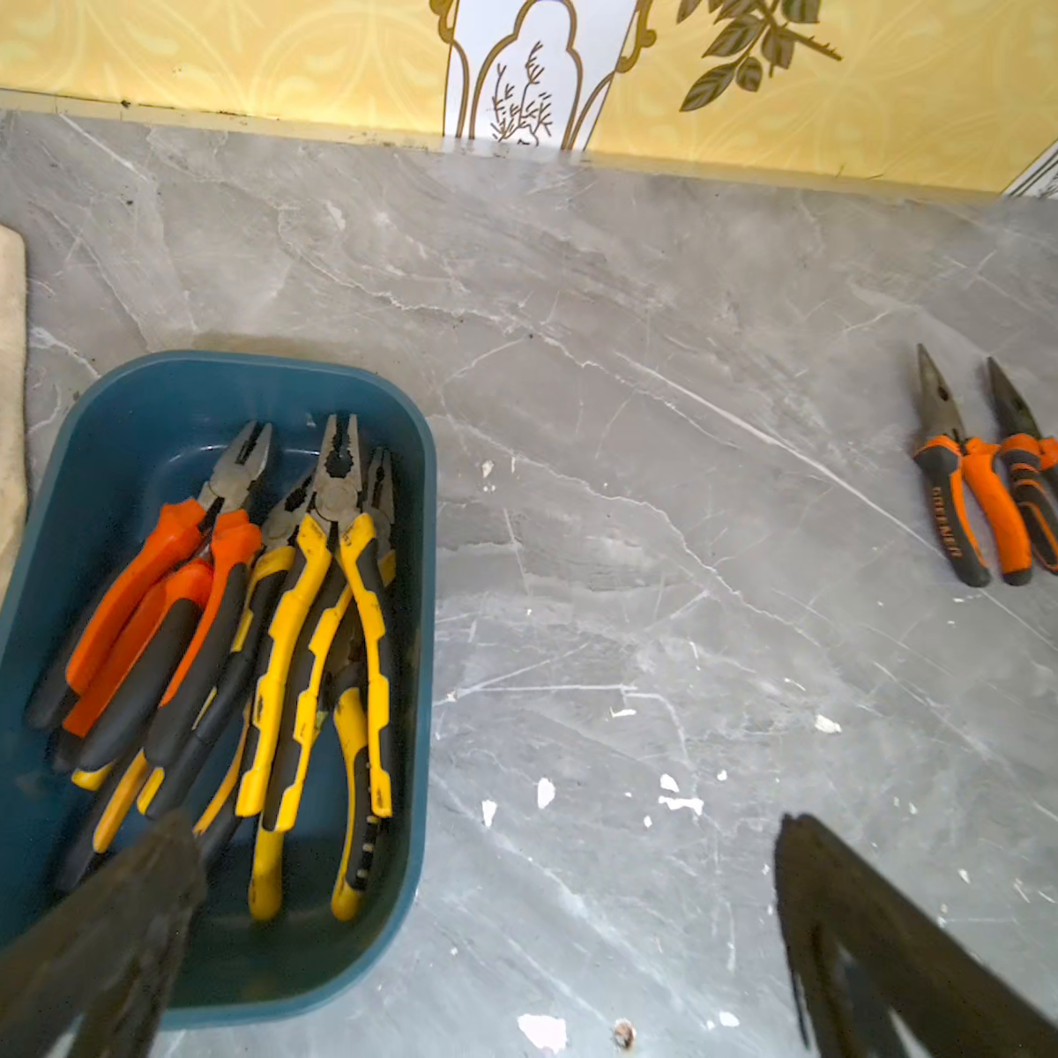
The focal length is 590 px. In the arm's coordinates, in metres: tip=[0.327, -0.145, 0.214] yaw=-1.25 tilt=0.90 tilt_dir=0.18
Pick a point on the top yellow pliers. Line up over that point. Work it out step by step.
Top yellow pliers: pixel (293, 632)
Spot straight below the gripper: (415, 817)
Offset right in the picture ≈ -0.055 m
Offset up in the picture ≈ 0.070 m
Picture right, in the arm's axes = (cos(yaw), sin(yaw)) = (cos(-1.25), sin(-1.25)) = (0.315, -0.949)
Picture up, in the arm's axes = (-sin(yaw), cos(yaw)) = (0.949, 0.315)
Move = offset right × picture right + offset up × picture up = -0.055 × (0.315, -0.949) + 0.070 × (0.949, 0.315) = (0.049, 0.074) m
Goal = tip + move = (0.327, -0.145) + (0.049, 0.074) = (0.376, -0.071) m
Distance to move = √(0.049² + 0.074²) = 0.089 m
Lined up already (within 0.02 m)? 0.089 ≥ 0.02, so no
